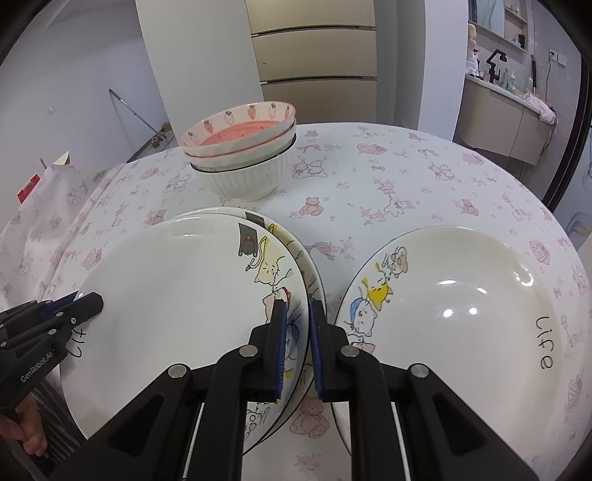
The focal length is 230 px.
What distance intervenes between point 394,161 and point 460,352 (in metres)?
0.26

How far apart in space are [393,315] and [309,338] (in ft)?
0.25

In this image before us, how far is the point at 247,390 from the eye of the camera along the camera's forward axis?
0.198ft

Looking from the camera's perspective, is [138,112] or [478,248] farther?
[138,112]

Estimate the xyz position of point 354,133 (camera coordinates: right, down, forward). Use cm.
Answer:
(10.0, -18.2, 35.5)

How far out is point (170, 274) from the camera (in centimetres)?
17.6

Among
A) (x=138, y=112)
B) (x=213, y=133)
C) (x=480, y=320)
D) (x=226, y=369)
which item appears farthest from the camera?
(x=138, y=112)

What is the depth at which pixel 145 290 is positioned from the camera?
167 millimetres

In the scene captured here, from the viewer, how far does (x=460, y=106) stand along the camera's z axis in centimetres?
82.1

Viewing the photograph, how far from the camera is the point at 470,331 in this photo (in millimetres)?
131

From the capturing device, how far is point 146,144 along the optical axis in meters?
2.50

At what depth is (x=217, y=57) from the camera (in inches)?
43.33

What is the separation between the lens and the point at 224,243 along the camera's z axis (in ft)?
0.56

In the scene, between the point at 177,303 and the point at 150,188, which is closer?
the point at 177,303

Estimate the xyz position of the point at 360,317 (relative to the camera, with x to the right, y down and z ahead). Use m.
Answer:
(0.041, 0.049, 0.137)

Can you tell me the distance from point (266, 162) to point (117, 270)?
0.17m

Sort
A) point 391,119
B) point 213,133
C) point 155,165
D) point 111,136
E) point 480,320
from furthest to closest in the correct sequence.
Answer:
1. point 111,136
2. point 391,119
3. point 155,165
4. point 213,133
5. point 480,320

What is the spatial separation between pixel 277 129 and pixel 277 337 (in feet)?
0.54

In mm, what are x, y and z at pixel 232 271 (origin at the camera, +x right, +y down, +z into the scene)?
(-47, 23, 165)

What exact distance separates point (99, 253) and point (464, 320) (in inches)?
16.49

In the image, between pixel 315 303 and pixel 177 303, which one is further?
pixel 177 303

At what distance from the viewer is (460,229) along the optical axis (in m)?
0.16

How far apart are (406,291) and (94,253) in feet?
1.24
